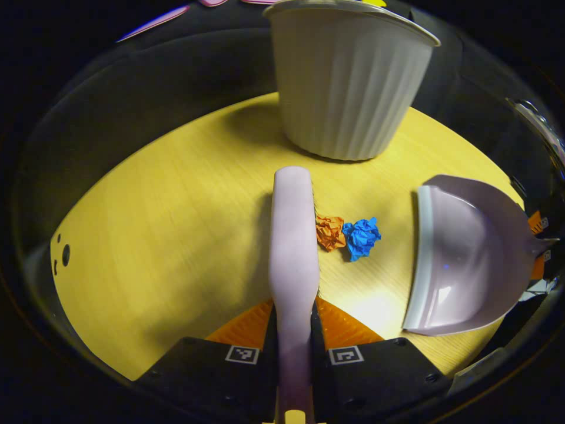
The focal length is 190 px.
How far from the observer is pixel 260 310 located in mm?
122

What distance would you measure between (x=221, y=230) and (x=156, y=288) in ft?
0.435

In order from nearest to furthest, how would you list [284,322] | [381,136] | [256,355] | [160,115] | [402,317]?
[256,355]
[284,322]
[402,317]
[381,136]
[160,115]

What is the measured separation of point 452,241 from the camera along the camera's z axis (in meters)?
0.169

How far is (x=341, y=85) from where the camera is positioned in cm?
15.0

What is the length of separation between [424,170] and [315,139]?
200 mm

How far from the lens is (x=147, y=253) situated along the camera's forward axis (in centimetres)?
21.8

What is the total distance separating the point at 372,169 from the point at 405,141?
0.141 metres

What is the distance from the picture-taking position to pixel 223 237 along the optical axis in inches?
8.48

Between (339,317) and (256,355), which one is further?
(339,317)

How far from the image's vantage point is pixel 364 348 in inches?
2.45

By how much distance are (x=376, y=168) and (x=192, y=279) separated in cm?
30.7

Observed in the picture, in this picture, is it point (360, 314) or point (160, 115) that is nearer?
point (360, 314)

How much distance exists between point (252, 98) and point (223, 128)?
6.66 inches

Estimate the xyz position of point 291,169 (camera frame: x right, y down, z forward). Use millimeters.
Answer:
(8, -44, 170)

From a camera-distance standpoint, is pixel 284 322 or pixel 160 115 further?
pixel 160 115

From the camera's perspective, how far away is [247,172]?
264mm

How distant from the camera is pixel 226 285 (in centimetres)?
18.4

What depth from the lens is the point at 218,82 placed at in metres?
0.312

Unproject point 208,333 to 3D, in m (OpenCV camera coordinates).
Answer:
(-0.085, 0.149, 0.155)

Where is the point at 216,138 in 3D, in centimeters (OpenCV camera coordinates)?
(-12.7, -15.7, 31.8)

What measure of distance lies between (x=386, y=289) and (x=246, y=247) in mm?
165

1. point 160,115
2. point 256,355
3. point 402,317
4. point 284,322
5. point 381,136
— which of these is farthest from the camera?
point 160,115
